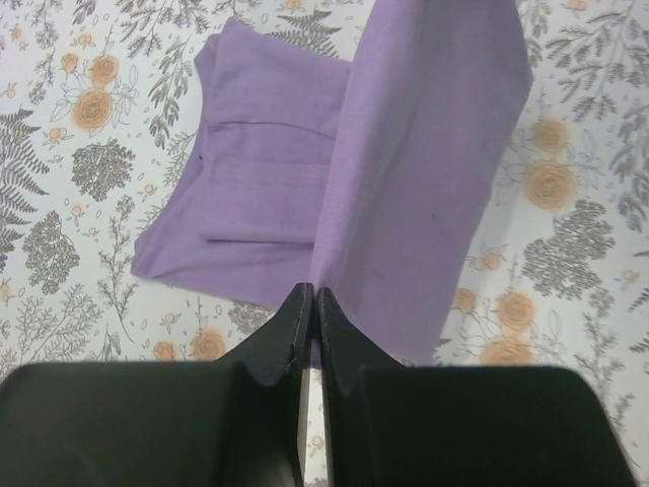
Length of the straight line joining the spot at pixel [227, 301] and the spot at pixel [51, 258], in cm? About 17 centimetres.
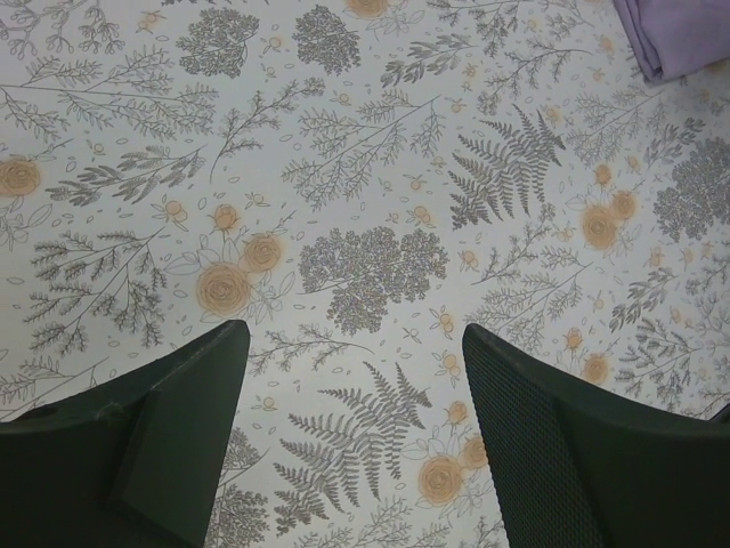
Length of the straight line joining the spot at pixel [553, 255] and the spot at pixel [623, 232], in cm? About 9 centimetres.
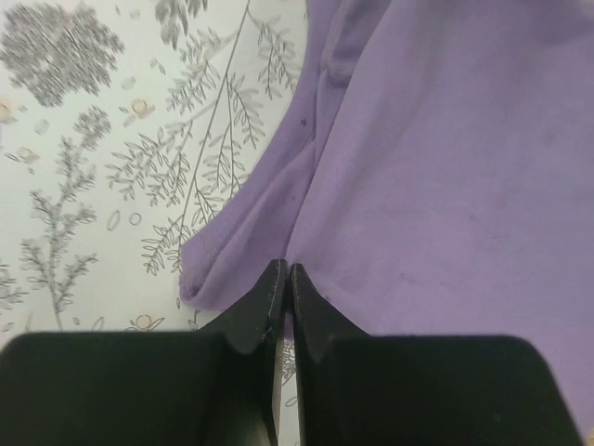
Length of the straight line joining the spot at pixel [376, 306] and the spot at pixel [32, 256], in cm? About 18 centimetres.
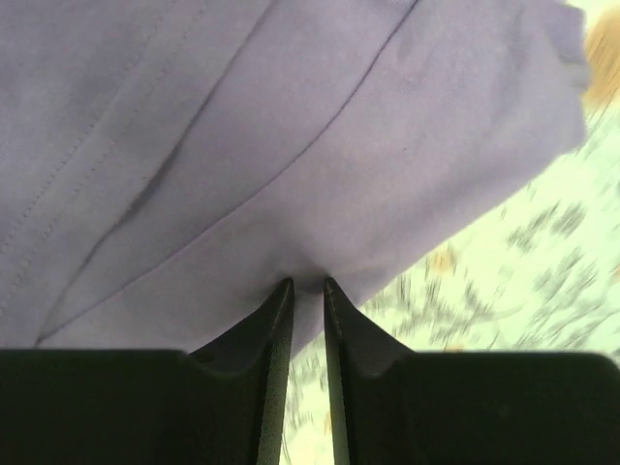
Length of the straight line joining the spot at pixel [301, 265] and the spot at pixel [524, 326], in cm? About 16 centimetres.
